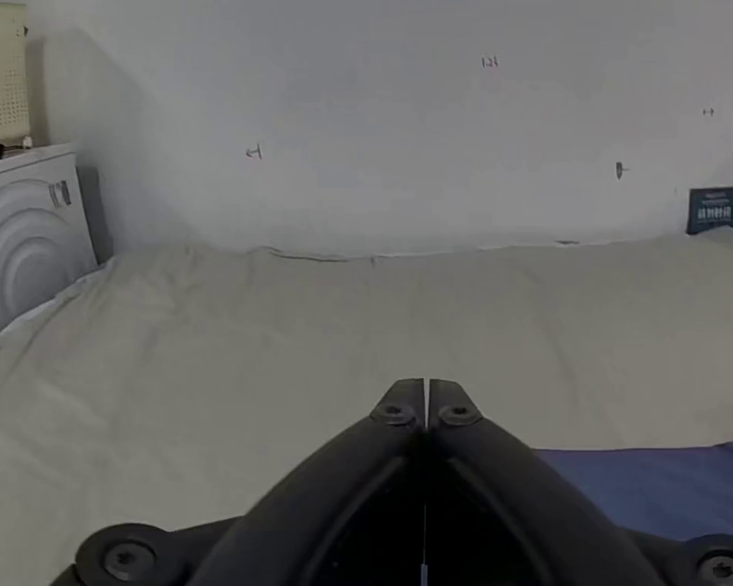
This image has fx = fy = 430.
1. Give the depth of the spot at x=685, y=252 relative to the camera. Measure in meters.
0.84
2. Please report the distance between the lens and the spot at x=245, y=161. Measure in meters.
1.16
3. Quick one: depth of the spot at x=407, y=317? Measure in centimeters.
77
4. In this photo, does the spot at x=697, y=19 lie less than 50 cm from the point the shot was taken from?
no
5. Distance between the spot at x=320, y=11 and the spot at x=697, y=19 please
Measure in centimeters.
101
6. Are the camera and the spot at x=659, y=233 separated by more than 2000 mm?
no
